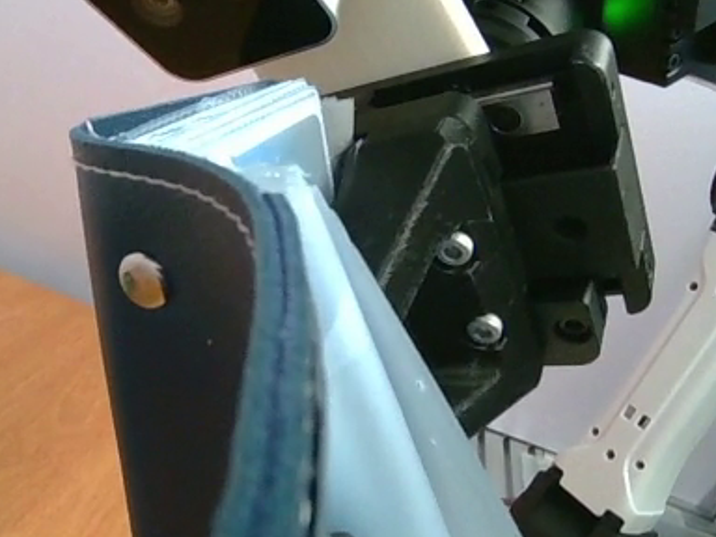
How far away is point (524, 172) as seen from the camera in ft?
0.518

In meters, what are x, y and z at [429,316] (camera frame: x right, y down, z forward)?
(0.015, 0.010, 0.154)

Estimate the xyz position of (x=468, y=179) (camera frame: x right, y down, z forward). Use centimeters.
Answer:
(2.0, -1.6, 14.0)

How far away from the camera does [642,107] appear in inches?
27.59

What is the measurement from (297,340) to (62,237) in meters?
0.809

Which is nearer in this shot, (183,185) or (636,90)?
(183,185)

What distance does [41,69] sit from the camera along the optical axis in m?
0.772

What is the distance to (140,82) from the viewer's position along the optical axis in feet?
2.500

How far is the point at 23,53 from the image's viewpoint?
76.8 cm

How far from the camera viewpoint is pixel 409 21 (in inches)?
6.50

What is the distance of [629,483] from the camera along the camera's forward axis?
0.467 metres

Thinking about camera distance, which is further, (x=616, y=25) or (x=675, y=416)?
(x=675, y=416)

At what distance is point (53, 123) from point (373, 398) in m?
0.788

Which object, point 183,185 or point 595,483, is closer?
point 183,185

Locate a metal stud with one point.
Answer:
(142, 278)

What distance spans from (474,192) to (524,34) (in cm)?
7.4

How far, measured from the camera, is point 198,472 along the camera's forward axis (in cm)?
11.0

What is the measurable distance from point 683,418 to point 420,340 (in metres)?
0.369
